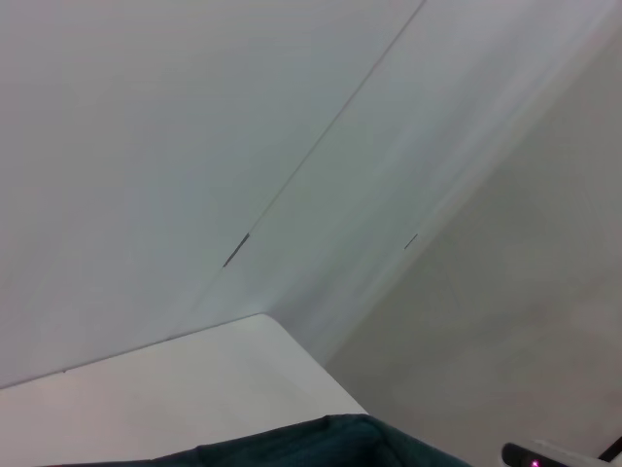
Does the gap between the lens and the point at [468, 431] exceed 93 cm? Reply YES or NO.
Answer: YES.
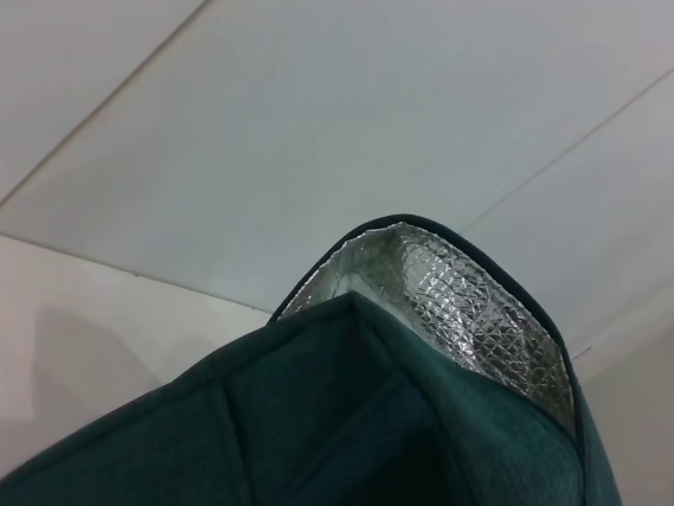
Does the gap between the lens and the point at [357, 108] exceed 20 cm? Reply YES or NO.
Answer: YES.
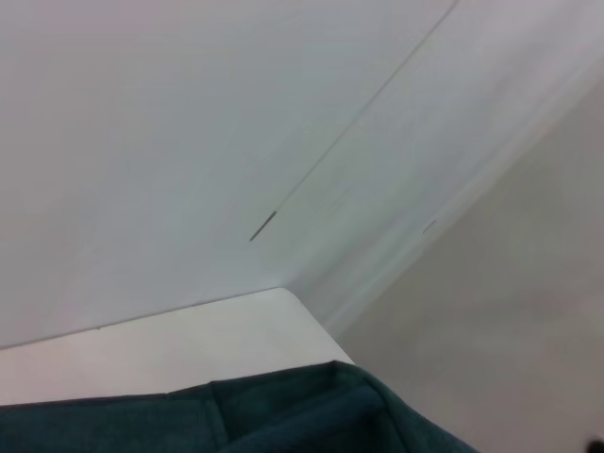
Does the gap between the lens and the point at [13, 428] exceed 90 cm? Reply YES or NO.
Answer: NO.
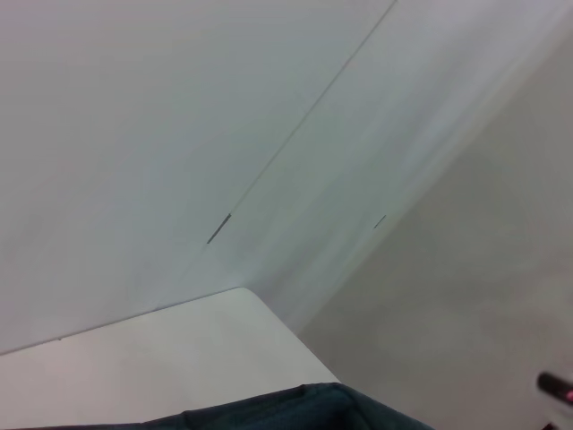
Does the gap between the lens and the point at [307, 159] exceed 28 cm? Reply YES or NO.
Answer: YES.
